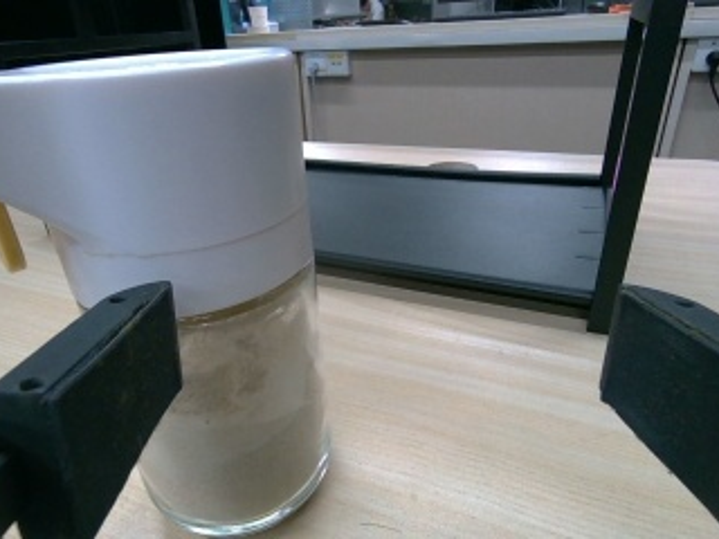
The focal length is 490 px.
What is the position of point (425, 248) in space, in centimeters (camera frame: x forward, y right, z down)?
(36.9, 4.9, -1.6)

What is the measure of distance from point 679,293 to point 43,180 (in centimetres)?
34.9

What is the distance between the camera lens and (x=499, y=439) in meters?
0.21

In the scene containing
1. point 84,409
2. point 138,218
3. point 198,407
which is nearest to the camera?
point 84,409

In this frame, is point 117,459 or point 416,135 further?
point 416,135

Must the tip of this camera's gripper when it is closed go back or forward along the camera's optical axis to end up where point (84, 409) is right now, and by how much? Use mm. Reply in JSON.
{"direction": "back", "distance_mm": 53}

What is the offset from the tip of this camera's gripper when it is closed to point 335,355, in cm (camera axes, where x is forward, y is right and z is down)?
(15.8, -1.8, 4.1)

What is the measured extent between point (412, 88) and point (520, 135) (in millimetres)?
381

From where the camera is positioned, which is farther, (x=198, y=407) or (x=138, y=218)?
(x=198, y=407)

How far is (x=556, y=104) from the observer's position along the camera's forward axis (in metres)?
1.46

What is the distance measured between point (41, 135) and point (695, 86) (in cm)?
162.7

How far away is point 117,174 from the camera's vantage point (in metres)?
0.10

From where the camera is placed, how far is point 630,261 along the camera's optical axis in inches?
14.10

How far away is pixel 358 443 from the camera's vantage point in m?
0.21

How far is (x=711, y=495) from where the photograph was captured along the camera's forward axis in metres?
0.08

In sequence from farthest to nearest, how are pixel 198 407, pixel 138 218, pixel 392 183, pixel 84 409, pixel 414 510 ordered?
pixel 392 183 → pixel 414 510 → pixel 198 407 → pixel 138 218 → pixel 84 409

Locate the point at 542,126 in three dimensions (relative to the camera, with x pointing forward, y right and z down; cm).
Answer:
(151.1, 56.0, -43.8)

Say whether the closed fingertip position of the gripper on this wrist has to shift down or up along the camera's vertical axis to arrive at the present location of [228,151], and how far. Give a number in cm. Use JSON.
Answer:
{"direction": "up", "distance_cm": 3.4}

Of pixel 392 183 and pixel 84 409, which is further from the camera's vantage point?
pixel 392 183

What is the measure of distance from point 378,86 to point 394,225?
138.1 centimetres

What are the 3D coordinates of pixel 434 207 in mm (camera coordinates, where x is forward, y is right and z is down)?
(447, 68, -56)

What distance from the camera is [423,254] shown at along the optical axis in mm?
359

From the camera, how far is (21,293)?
13.84 inches

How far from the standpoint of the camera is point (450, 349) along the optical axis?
27.4cm

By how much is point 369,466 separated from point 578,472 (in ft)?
0.28

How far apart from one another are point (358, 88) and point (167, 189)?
1703 mm

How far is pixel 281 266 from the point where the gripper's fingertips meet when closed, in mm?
36
